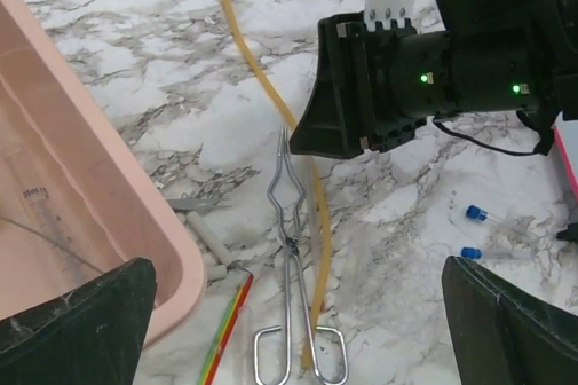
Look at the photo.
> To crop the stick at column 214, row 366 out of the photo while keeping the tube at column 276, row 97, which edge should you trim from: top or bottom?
Bottom.
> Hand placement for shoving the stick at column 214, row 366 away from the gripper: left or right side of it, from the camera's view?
Right.
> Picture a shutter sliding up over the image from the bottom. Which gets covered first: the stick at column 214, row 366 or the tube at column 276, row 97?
The stick.
